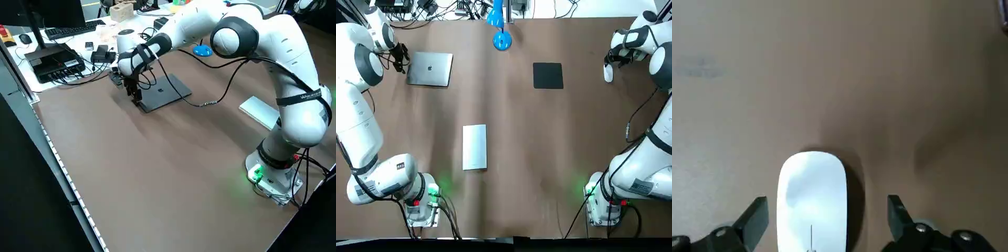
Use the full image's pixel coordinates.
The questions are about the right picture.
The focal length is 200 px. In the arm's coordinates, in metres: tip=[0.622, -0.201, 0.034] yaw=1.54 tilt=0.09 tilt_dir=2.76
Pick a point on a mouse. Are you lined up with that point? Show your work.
Mouse: at (812, 196)
Where the gripper would land: (829, 193)
Gap right in the picture ≈ -0.014 m
Gap up in the picture ≈ -0.002 m
Picture right, in the arm's axes = (cos(yaw), sin(yaw)) = (cos(1.54), sin(1.54)) = (0.031, 1.000)
Picture up, in the arm's axes = (-sin(yaw), cos(yaw)) = (-1.000, 0.031)
Move = gap right × picture right + gap up × picture up = -0.014 × (0.031, 1.000) + (-0.002) × (-1.000, 0.031) = (0.002, -0.014) m
Goal = tip + move = (0.622, -0.201) + (0.002, -0.014) = (0.624, -0.215) m
Length of the move = √(0.002² + (-0.014)²) = 0.014 m
Lined up (within 0.02 m)? 0.014 < 0.02, so yes
